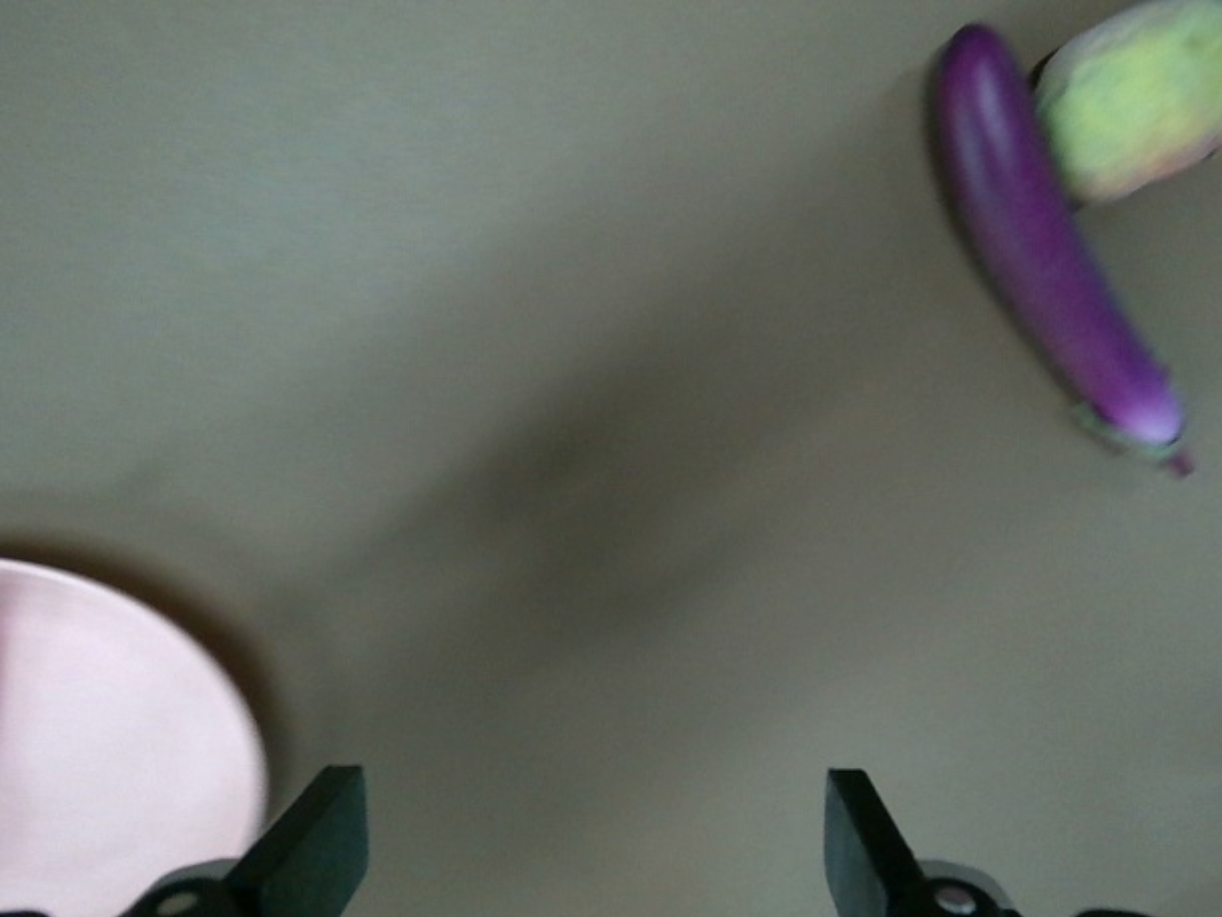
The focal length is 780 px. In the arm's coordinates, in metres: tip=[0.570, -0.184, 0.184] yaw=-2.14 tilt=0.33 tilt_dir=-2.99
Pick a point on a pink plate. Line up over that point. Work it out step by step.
Pink plate: at (111, 753)
Going straight down, the gripper lands at: (527, 496)
Gap right in the image ≈ -0.180 m
Gap up in the image ≈ -0.091 m
Image right, in the arm's axes = (cos(yaw), sin(yaw)) = (cos(-2.14), sin(-2.14)) = (-0.539, -0.842)
Image up, in the arm's axes = (-sin(yaw), cos(yaw)) = (0.842, -0.539)
Move = gap right × image right + gap up × image up = -0.180 × (-0.539, -0.842) + (-0.091) × (0.842, -0.539) = (0.020, 0.201) m
New position = tip + move = (0.570, -0.184) + (0.020, 0.201) = (0.590, 0.017) m
Length of the move = √(0.020² + 0.201²) = 0.202 m
Lined up to begin with (within 0.02 m)? 0.202 ≥ 0.02, so no
